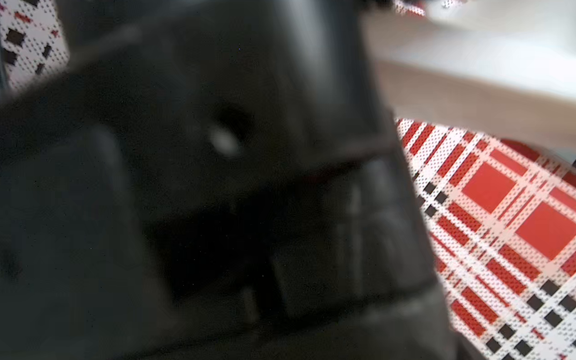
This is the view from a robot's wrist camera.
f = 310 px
**Roughly how far is the point at (521, 349) from the point at (554, 188) in the actual scene? (Unit: inches) Number only.**
10.3

**Please estimate how far the point at (565, 238) lies from the point at (436, 163). (Unit: inches) Number only.**
9.8

**How far does the point at (565, 238) lie from the point of view of this shot? (Unit: inches) Number only.**
17.7

**Any idea how far the point at (432, 172) is from the point at (54, 57)? (Unit: inches) Number only.**
28.9

**Estimate depth: the point at (554, 188). (Unit: inches) Number only.**
18.4

